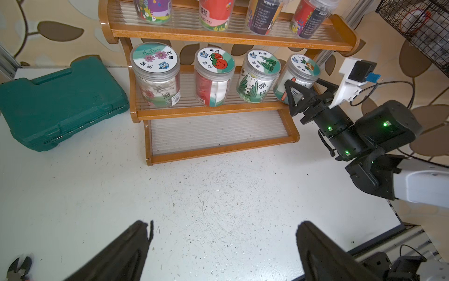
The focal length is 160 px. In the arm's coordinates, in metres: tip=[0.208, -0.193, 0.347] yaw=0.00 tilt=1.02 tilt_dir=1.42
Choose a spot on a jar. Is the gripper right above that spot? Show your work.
Jar: at (155, 60)
Where the gripper would land: (190, 235)
Offset right in the image ≈ -0.103 m
Offset up in the image ≈ 0.252 m
Image right, in the arm's axes = (cos(yaw), sin(yaw)) = (cos(0.00), sin(0.00)) = (1.000, 0.000)
Image up, in the arm's axes = (-sin(yaw), cos(yaw)) = (0.000, 1.000)
Move = offset right × image right + offset up × image up = -0.103 × (1.000, 0.000) + 0.252 × (0.000, 1.000) = (-0.103, 0.252) m
Goal = tip + move = (0.208, -0.193) + (-0.103, 0.252) = (0.105, 0.059) m
Distance to move = √((-0.103)² + 0.252²) = 0.272 m
Lined up (within 0.02 m)? 0.272 ≥ 0.02, so no
